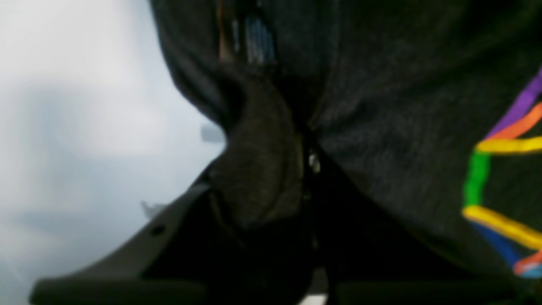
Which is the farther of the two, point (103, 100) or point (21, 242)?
point (21, 242)

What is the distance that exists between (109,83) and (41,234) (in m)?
0.131

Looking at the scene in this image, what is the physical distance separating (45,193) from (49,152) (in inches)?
1.27

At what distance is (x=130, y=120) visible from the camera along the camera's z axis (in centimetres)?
11.3

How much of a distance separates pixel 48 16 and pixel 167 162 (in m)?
0.079

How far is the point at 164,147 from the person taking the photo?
0.119 m

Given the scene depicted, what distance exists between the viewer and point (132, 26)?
9.5 centimetres

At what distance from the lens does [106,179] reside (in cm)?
13.0

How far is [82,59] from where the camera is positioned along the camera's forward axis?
0.333ft

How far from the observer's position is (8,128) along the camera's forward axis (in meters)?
0.119

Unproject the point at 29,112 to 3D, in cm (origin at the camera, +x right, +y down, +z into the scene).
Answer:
(-12.5, -2.2, 11.4)

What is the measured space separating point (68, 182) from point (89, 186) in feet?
0.042

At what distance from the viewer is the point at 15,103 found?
0.112 meters

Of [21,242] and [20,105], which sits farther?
[21,242]

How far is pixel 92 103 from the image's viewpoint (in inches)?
4.34

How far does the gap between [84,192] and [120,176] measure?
0.029 metres

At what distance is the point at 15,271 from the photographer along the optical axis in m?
0.176

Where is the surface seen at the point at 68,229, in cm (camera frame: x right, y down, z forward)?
(-13.7, 4.9, 15.1)

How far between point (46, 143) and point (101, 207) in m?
0.046

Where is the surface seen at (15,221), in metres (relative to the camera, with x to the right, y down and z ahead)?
(-0.174, 0.045, 0.150)
